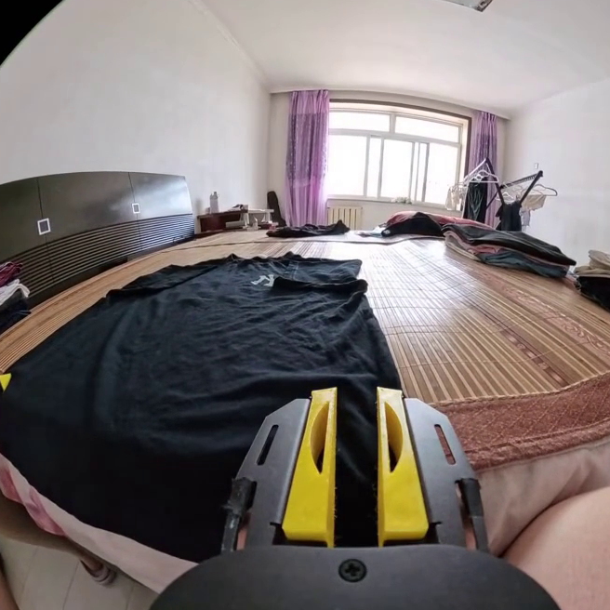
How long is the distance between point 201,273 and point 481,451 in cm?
134.7

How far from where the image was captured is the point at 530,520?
16.9cm

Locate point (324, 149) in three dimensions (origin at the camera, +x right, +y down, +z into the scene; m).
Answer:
(0.296, -3.733, 5.843)

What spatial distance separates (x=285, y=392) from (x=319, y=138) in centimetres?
678.7

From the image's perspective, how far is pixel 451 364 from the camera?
445 mm

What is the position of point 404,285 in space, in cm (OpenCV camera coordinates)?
(39.6, -9.0, 101.0)

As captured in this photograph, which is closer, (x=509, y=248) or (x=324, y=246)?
(x=509, y=248)

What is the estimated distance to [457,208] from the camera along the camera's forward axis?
220.84 inches

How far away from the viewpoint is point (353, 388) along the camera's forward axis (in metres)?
0.412

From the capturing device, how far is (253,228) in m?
4.173

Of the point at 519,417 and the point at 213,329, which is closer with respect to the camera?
the point at 519,417

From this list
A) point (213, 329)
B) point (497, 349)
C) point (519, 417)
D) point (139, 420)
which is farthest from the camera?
point (213, 329)

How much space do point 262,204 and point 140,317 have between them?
20.210 feet

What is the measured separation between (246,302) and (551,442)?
2.832ft

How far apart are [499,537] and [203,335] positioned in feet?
2.366

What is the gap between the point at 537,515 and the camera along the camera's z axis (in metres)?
0.171

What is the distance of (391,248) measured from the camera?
1930 millimetres

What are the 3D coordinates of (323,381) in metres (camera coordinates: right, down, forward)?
(0.029, 0.129, 0.431)

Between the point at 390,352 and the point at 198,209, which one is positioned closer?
the point at 390,352

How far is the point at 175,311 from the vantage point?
32.91 inches

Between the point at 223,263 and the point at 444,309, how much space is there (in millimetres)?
1195

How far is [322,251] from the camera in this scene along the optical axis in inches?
69.36

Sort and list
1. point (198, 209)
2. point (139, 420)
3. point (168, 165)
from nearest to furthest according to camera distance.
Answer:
point (139, 420) < point (168, 165) < point (198, 209)
